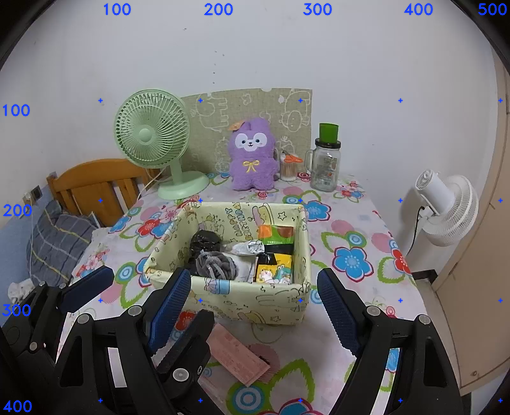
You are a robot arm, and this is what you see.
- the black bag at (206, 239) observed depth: 30 centimeters
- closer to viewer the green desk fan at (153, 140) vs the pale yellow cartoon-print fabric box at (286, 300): the pale yellow cartoon-print fabric box
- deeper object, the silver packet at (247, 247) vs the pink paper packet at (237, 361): the silver packet
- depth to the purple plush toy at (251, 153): 52 centimeters
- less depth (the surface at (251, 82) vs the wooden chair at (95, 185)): the surface at (251, 82)
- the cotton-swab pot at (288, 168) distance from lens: 56 centimeters
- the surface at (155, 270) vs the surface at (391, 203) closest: the surface at (155, 270)
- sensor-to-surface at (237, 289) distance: 19 centimeters
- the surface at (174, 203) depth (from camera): 53 centimeters
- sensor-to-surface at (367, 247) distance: 34 centimeters
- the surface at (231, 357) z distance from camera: 20 centimeters
